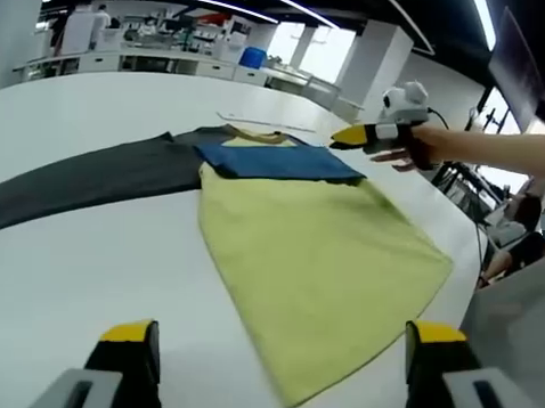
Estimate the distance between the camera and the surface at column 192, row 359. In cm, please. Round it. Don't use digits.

twelve centimetres

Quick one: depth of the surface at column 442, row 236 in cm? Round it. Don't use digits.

forty-two centimetres

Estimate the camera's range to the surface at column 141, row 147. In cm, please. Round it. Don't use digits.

thirty centimetres

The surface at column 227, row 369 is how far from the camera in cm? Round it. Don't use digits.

thirteen centimetres

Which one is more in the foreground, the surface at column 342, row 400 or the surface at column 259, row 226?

the surface at column 342, row 400

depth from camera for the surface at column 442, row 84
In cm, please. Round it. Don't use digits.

three hundred sixty-one centimetres

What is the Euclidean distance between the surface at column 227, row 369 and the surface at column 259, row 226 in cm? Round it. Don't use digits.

fifteen centimetres

